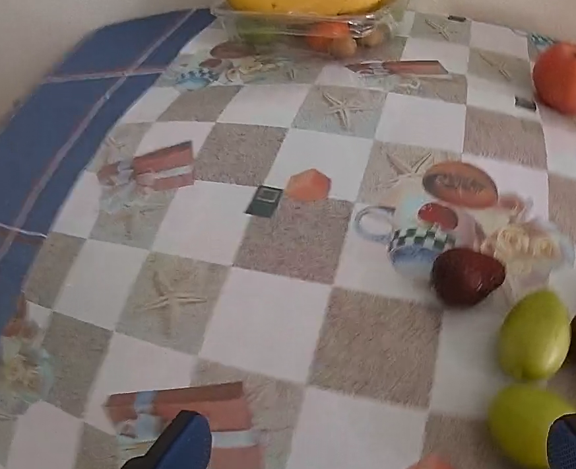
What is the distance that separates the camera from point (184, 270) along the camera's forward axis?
10.17 inches

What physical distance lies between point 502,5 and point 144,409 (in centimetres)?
51.7

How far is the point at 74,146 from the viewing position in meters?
0.37

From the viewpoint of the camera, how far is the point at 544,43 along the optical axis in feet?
1.18

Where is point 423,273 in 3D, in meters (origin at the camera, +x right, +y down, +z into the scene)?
(0.079, 0.022, 0.229)

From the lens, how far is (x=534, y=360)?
0.16 m

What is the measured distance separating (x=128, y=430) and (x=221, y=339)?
79mm

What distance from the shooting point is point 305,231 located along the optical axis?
0.847ft

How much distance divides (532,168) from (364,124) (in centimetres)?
13.1

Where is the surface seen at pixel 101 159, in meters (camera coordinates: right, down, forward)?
(-0.174, -0.072, 0.342)

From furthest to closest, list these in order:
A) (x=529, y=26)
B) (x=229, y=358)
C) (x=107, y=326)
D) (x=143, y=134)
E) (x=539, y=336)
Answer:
1. (x=529, y=26)
2. (x=143, y=134)
3. (x=107, y=326)
4. (x=229, y=358)
5. (x=539, y=336)

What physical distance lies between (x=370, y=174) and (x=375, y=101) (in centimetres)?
8.2

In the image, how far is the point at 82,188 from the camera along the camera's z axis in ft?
1.07

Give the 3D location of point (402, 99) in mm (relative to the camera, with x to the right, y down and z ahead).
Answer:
(90, -115, 315)

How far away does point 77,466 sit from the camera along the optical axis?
0.642ft

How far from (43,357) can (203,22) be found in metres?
0.43

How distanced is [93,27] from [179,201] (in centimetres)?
50.9

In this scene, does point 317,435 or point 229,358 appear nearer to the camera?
point 317,435

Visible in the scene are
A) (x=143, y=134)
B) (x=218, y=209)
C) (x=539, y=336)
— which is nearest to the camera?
(x=539, y=336)

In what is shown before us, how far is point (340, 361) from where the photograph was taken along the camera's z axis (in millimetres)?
207

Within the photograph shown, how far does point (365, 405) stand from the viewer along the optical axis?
0.19 m

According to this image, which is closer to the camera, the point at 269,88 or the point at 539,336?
the point at 539,336

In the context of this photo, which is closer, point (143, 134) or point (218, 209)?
point (218, 209)
